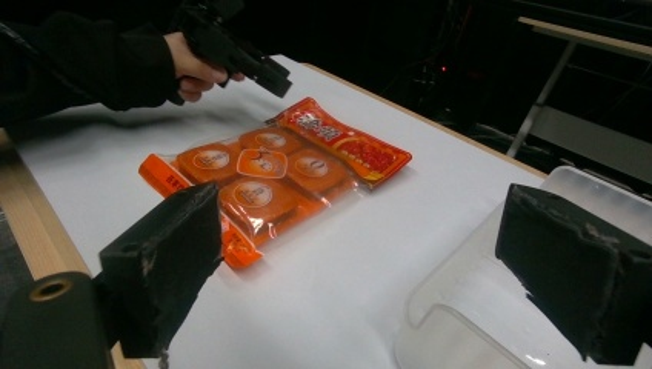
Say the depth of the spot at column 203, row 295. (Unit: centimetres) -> 24.7
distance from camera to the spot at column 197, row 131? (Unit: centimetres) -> 43.5
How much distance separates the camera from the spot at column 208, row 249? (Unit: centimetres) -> 8.3
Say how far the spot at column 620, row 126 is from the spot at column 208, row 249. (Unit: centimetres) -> 199.8
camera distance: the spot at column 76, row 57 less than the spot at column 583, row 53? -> Yes
